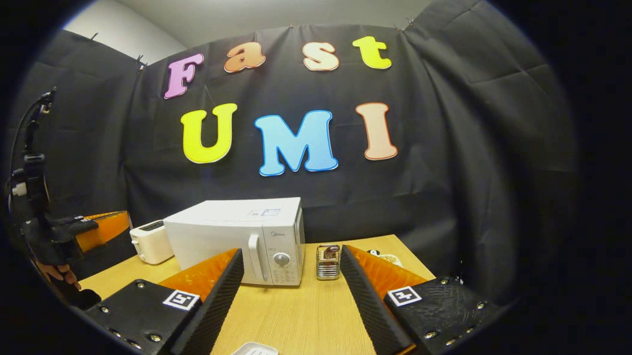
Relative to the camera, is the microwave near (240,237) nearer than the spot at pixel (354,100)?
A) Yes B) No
A

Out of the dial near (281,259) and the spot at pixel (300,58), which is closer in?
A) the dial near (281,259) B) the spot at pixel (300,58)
A

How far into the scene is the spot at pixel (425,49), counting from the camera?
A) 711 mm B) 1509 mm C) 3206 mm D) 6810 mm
A

